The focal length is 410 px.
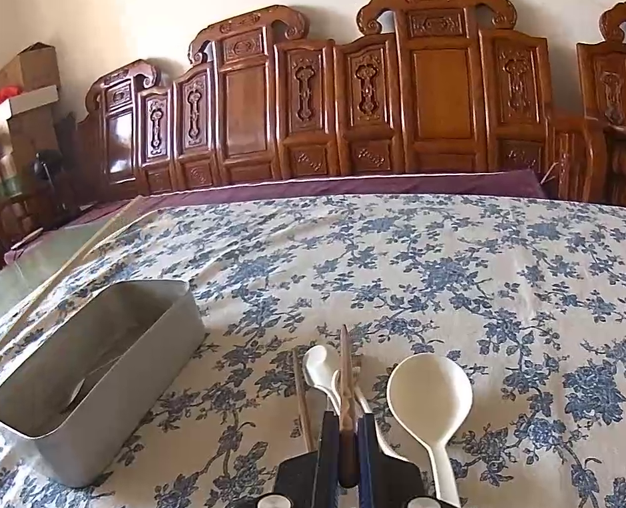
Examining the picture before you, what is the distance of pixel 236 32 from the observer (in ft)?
4.632

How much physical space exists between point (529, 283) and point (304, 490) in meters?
0.369

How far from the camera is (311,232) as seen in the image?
0.589 meters

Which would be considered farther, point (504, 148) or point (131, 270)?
point (504, 148)

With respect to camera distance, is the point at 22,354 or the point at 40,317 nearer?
the point at 22,354

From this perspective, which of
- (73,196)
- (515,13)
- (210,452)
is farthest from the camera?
(73,196)

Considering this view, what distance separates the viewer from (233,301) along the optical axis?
0.432m

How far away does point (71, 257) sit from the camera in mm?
726

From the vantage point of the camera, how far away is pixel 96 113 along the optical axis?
179.3cm

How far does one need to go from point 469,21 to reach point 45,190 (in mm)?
1930

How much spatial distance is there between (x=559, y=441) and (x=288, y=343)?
0.231 metres

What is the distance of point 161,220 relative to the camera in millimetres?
816

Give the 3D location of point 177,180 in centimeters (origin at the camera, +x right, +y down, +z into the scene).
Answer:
(-57.1, -32.6, 166.0)

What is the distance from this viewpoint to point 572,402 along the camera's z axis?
22.6 centimetres

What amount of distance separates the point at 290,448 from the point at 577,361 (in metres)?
0.226

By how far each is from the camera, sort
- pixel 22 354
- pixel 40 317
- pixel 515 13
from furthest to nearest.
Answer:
pixel 515 13 → pixel 40 317 → pixel 22 354

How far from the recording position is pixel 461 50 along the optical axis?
1.140 metres

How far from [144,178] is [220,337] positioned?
158.1 cm

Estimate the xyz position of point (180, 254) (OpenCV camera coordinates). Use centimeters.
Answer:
(-20.1, -0.5, 60.5)

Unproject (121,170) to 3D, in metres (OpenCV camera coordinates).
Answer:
(-0.910, -0.426, 1.789)

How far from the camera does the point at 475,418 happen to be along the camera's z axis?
0.235 metres

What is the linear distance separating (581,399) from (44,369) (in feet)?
1.468

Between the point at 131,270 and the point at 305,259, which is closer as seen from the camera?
the point at 305,259
